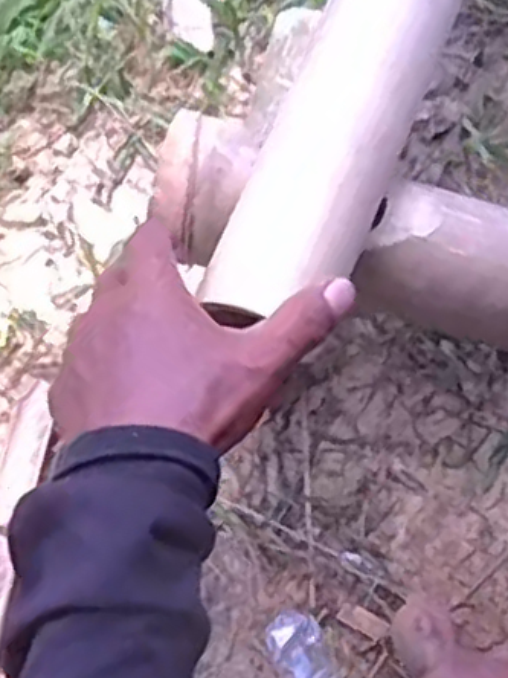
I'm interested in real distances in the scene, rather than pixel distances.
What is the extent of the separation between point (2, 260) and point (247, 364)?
0.347 m

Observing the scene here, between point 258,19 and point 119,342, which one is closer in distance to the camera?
point 119,342

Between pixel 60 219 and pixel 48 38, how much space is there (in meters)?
0.150

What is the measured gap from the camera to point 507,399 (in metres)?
0.638

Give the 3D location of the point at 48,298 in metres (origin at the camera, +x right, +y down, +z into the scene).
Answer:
(-0.148, -0.028, 0.671)

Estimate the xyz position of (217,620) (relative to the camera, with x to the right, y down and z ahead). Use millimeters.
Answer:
(-25, 194, 620)

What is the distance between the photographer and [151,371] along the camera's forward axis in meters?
0.396

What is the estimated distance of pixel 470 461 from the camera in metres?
0.633

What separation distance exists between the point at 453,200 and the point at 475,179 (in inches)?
6.18

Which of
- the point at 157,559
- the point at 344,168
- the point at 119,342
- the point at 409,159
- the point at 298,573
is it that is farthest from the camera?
the point at 409,159

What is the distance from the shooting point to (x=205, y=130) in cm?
53.2

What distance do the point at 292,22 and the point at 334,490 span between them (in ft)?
1.058

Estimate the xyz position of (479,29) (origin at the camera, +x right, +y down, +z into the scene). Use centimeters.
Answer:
(17.1, -23.2, 71.0)

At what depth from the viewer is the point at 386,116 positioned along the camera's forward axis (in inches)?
19.38

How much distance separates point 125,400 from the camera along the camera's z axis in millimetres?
392

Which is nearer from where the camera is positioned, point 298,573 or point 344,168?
point 344,168

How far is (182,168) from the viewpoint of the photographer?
1.717 feet

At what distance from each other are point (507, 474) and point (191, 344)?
1.053ft

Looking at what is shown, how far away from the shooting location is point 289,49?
2.082 ft

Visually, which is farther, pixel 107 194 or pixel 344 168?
pixel 107 194

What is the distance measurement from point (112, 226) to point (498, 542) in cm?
35.5

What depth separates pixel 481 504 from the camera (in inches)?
24.67

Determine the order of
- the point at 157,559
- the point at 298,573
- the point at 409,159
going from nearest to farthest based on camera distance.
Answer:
the point at 157,559
the point at 298,573
the point at 409,159
